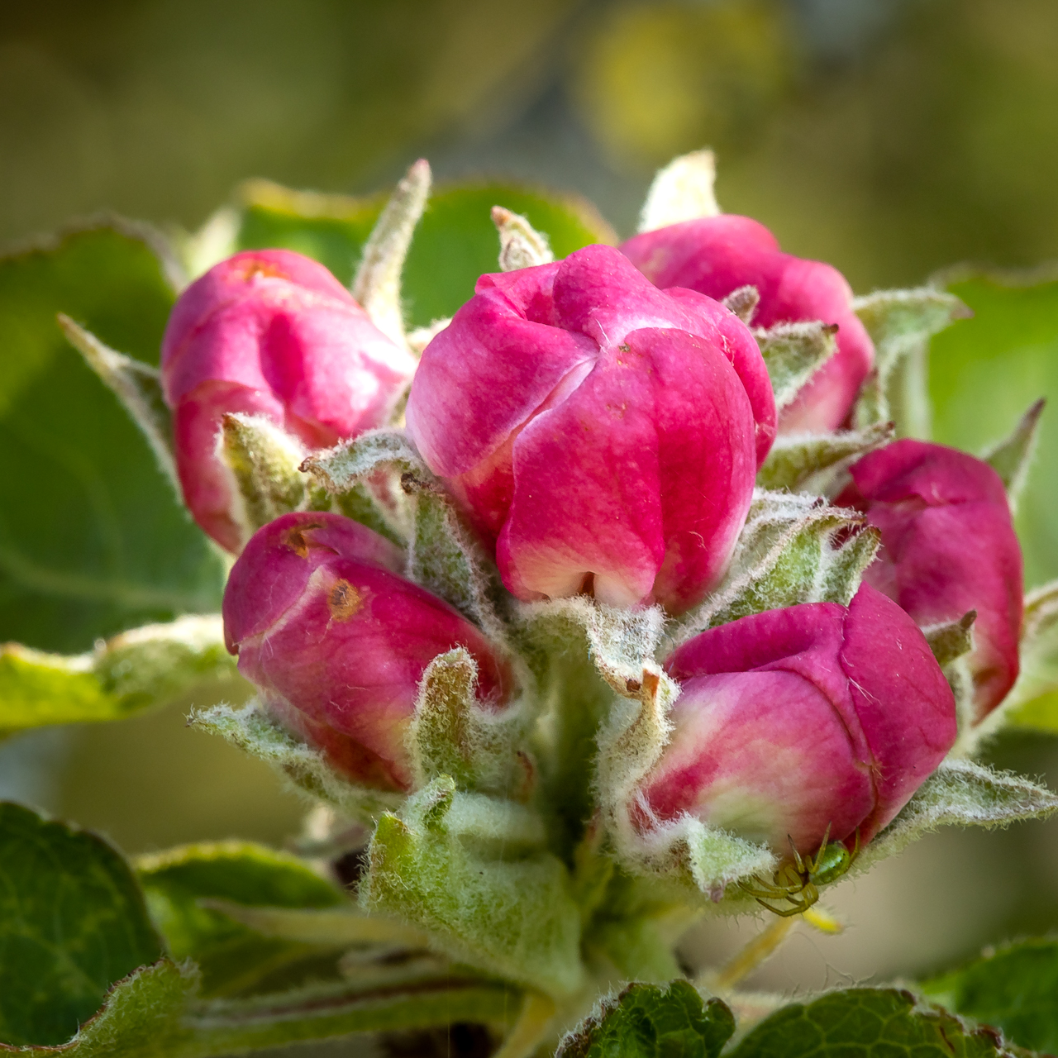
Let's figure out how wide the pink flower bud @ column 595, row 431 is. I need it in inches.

0.5 inches

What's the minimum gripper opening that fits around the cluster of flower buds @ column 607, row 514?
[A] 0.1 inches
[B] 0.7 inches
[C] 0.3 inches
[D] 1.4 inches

[D] 1.4 inches

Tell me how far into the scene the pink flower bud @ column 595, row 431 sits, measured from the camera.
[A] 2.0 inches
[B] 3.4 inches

[B] 3.4 inches

